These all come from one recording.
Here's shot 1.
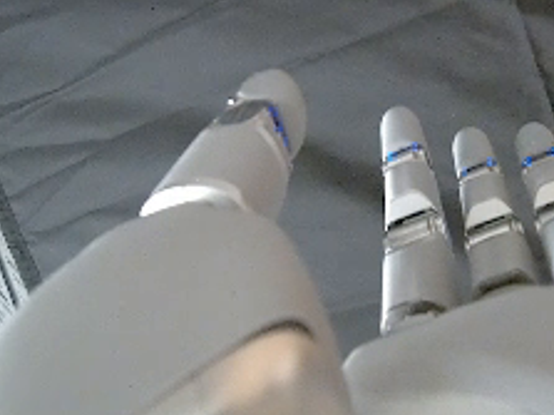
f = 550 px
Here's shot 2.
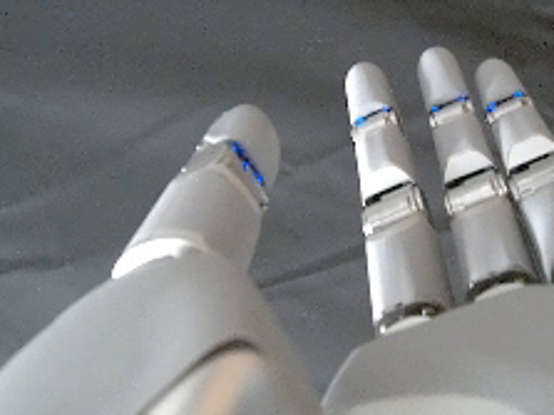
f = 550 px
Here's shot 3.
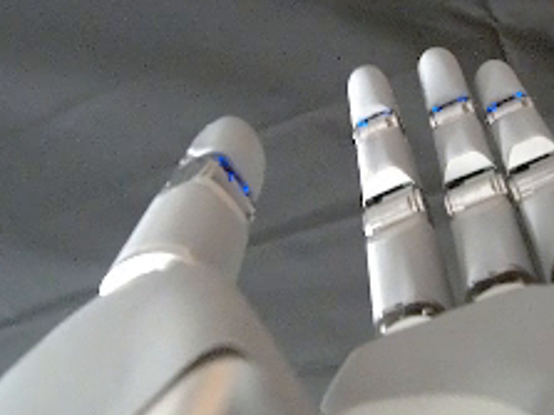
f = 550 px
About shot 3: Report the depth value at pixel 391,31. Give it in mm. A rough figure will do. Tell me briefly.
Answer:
Roughly 462 millimetres from the viewpoint.
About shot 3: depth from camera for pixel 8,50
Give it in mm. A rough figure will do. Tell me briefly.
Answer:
623 millimetres.
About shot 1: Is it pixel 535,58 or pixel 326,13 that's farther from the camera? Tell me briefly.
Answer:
The more distant is pixel 326,13.
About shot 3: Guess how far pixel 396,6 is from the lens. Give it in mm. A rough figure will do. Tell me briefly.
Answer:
Maybe 462 millimetres.
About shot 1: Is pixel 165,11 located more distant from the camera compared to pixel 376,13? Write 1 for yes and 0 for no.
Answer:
1
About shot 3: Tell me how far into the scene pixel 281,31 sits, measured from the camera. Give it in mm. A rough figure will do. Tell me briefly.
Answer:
Depth: 504 millimetres.
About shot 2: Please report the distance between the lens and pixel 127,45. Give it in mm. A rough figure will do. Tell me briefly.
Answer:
It's 617 millimetres away.
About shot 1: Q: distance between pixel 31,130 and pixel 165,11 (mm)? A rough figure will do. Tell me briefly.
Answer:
They're about 262 millimetres apart.
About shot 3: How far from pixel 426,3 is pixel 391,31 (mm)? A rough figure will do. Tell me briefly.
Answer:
Around 37 millimetres.
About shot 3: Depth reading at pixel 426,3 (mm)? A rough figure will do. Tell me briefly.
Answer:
Close to 452 millimetres.
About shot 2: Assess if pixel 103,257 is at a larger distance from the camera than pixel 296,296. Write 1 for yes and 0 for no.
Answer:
1
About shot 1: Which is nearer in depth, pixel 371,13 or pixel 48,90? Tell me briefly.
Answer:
Pixel 371,13.
